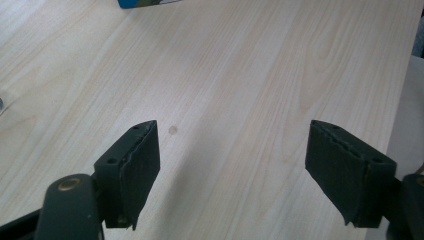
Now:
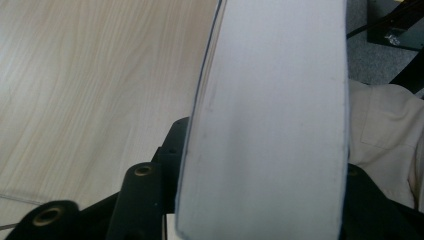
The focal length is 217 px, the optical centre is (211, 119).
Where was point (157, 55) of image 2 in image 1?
out of view
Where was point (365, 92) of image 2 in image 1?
out of view
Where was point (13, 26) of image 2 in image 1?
out of view
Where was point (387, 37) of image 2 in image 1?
out of view
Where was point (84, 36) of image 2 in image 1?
out of view
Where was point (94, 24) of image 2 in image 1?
out of view
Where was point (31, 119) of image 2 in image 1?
out of view
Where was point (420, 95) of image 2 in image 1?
out of view
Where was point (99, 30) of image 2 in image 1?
out of view
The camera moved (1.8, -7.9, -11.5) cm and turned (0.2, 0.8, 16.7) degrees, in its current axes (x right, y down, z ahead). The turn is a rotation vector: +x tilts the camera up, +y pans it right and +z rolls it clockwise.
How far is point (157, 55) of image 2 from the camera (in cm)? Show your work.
In image 1: out of view, so can't triangulate
Estimated depth: about 32.5 cm
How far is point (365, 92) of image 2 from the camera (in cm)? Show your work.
In image 1: out of view, so can't triangulate
Estimated depth: about 39.5 cm
